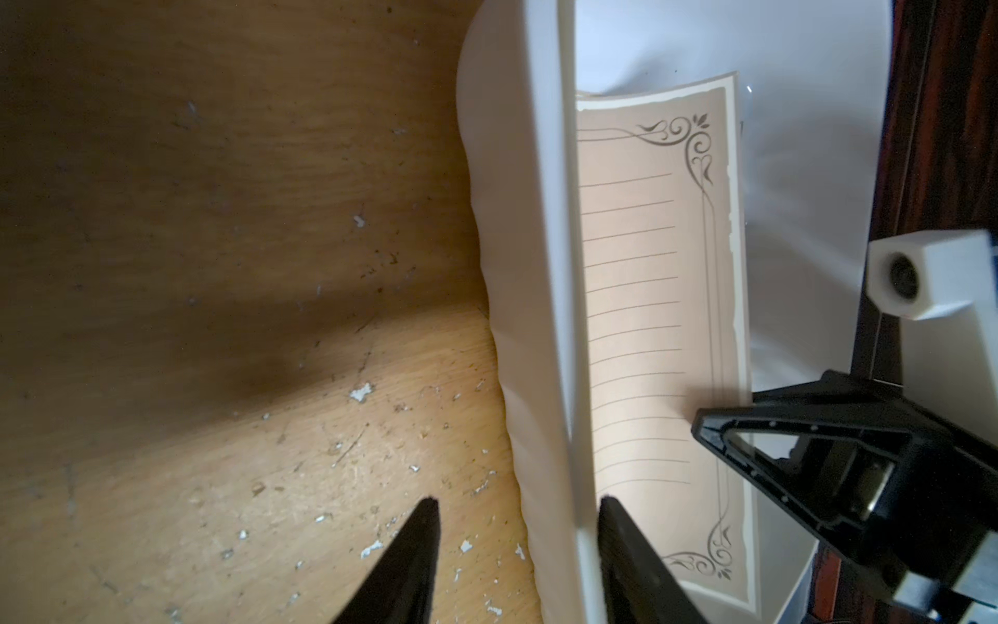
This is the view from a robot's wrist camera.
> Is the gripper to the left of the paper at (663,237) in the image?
yes
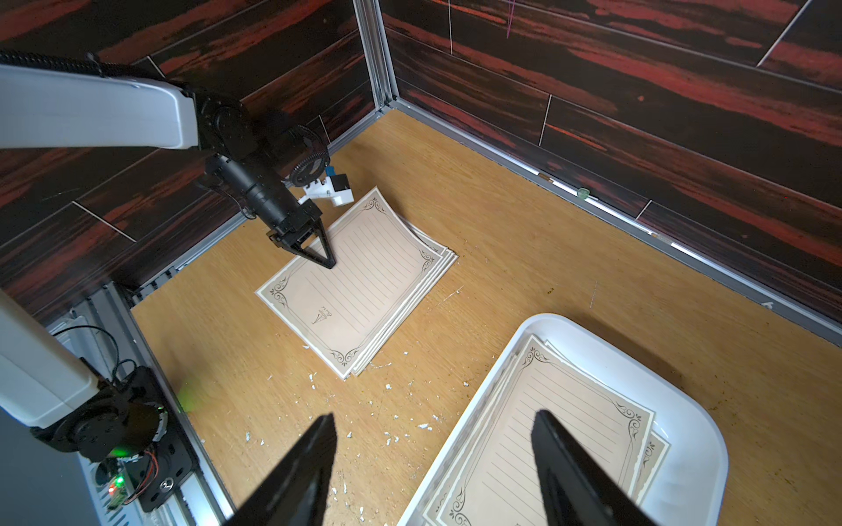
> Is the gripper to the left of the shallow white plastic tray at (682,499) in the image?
yes
